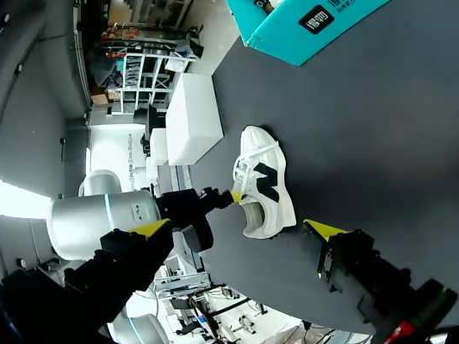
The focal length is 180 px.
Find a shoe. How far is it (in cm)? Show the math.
Location: (260, 165)
Edge pixels: (250, 126), (270, 237)
Apparent size = √((270 − 250)² + (237 − 126)²) = 113 px
True size ≈ 27.5 cm
Depth = focal length × true size / apparent size = 180 × 27.5 / 113 = 43.8 cm
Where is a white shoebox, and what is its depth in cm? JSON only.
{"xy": [193, 121], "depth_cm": 63.4}
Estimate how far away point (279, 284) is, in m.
0.45
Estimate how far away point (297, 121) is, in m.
0.39
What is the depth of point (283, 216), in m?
0.40
